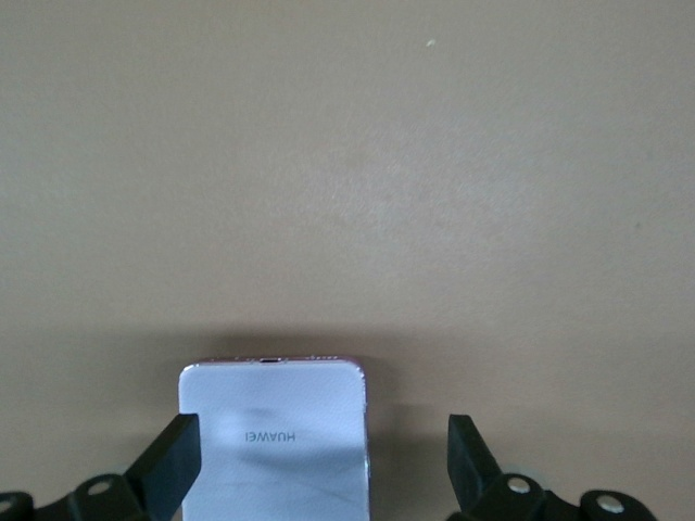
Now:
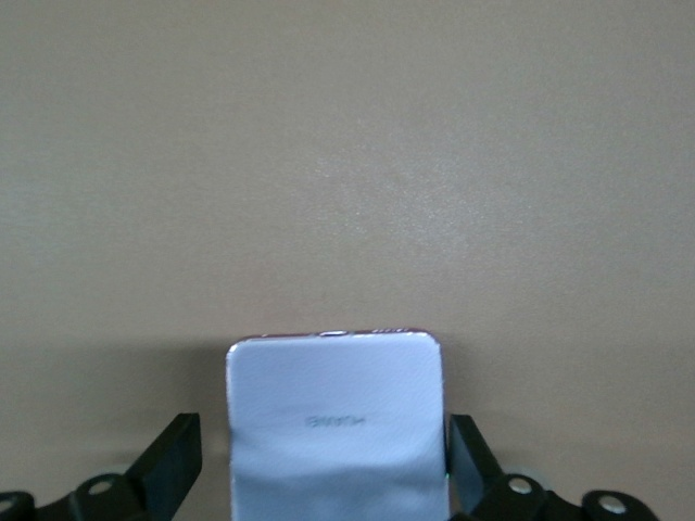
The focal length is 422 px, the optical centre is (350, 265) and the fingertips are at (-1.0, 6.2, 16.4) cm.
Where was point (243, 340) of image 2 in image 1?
[194, 362]
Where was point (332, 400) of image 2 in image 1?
[268, 418]
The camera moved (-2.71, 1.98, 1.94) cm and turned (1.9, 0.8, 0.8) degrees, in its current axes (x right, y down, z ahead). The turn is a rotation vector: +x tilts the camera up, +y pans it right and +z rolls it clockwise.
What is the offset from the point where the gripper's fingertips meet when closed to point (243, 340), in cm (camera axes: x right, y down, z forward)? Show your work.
Same point in image 1: (194, 362)
Lens distortion: small
Corrected for the turn = (194, 362) rotated by (-1.9, -0.8, -0.8) degrees = (187, 380)
Parallax in x = 187 - 243 = -56 px
Pixels from centre = 187 - 350 = -163 px
Depth = (focal length · move right - pixels from centre · move ahead) / parallax = (422 · (-2.71) - (-163) · 1.94) / (-56) = (-1143.62 - (-316.22)) / (-56) = -827.4 / (-56) = 14.8 cm
Right of the camera = (x - centre x) · depth / focal length = (243 - 350) · 14.8 / 422 = -3.8 cm
Down from the camera = (y - centre y) · depth / focal length = (340 - 265) · 14.8 / 422 = 2.6 cm
From the fingertips = (right, down, depth) - fingertips = (-3.8, 2.6, 14.8) - (-1.0, 6.2, 16.4) = (-2.8, -3.6, -1.6) cm
Between the fingers? no
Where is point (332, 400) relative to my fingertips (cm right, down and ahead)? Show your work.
Same point in image 1: (268, 418)
Lens distortion: small
Corrected for the turn = (268, 418) rotated by (-1.9, -0.8, -0.8) degrees = (263, 436)
Parallax in x = 263 - 332 = -69 px
Pixels from centre = 263 - 350 = -87 px
Depth = (focal length · move right - pixels from centre · move ahead) / parallax = (422 · (-2.71) - (-87) · 1.94) / (-69) = (-1143.62 - (-168.78)) / (-69) = -974.84 / (-69) = 14.1 cm
Right of the camera = (x - centre x) · depth / focal length = (332 - 350) · 14.1 / 422 = -0.6 cm
Down from the camera = (y - centre y) · depth / focal length = (400 - 265) · 14.1 / 422 = 4.5 cm
From the fingertips = (right, down, depth) - fingertips = (-0.6, 4.5, 14.1) - (-1.0, 6.2, 16.4) = (0.4, -1.7, -2.3) cm
Between the fingers? no
